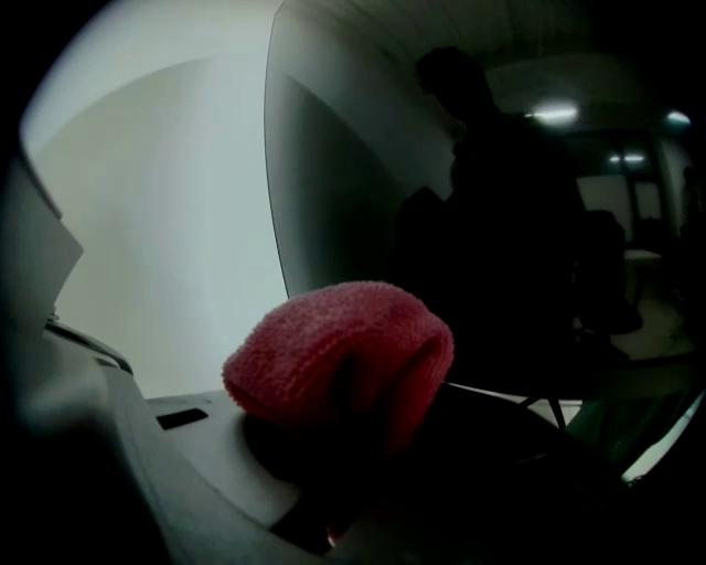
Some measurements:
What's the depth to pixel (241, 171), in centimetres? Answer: approx. 23.8cm
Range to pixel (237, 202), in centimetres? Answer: approx. 24.3cm
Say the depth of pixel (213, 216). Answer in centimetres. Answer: approx. 21.9cm
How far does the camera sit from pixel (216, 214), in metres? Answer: approx. 0.222m
